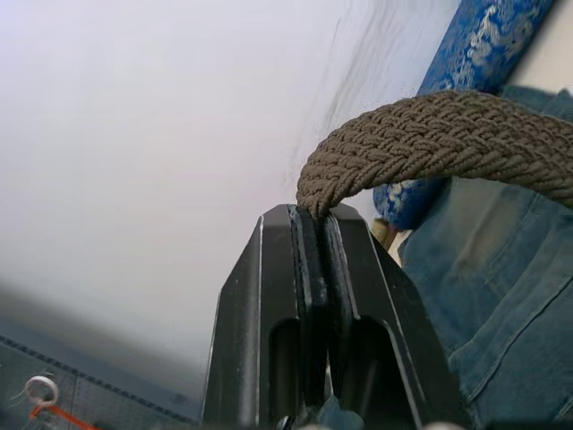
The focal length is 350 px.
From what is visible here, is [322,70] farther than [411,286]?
Yes

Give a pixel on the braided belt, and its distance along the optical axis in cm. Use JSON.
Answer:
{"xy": [429, 134], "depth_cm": 8.0}

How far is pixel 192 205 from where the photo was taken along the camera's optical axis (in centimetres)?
77.9

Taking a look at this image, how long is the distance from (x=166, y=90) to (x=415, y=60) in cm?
47.7

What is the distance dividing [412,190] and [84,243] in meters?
0.766

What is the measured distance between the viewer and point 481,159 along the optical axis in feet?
0.255

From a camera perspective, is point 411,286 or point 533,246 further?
point 533,246

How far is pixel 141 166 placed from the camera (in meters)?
0.763

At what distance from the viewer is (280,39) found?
2.089 ft

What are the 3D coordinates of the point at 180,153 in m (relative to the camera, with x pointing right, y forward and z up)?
(-0.223, 0.742, 0.121)

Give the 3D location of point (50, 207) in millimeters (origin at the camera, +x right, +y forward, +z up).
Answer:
(-560, 823, 7)

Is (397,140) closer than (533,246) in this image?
Yes

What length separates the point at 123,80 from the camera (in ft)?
2.319

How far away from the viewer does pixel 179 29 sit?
2.165 feet

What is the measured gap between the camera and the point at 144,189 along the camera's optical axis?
0.781 metres

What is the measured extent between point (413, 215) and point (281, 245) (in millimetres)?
463

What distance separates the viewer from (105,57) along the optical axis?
2.287 feet

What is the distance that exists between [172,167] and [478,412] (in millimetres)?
684
